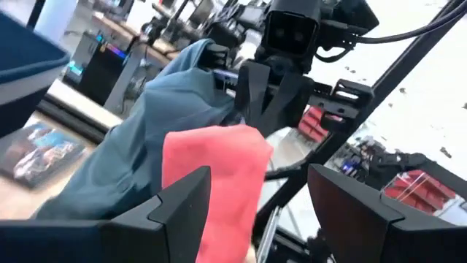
### Figure out whether the grey-green shirt at (x=161, y=125) lies left or right of the hand. Tell me briefly.
My answer: left.

### Along the approach direction, how far is the grey-green shirt at (x=161, y=125) past the fingertips? Use inches. Tell me briefly.
About 4.7 inches, forward only.

